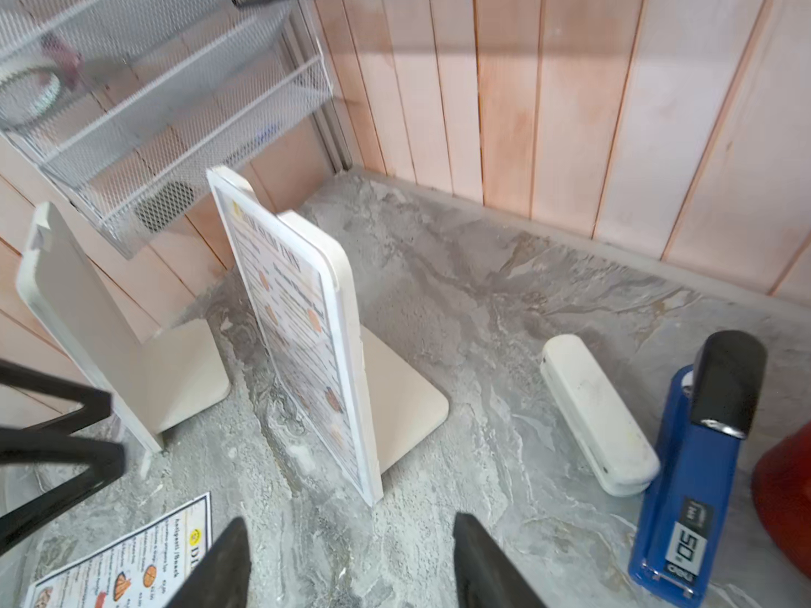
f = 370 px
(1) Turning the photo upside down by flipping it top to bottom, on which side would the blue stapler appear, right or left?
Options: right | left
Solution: right
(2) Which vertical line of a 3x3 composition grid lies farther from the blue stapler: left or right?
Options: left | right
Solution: left
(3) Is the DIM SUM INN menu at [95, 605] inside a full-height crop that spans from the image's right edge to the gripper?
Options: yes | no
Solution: no
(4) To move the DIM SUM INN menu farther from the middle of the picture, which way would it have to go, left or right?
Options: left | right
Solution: left
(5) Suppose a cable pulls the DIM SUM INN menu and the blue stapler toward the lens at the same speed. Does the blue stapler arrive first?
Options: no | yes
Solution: yes
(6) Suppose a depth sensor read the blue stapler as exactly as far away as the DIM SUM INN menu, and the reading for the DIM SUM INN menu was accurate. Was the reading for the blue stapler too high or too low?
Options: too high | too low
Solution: too high
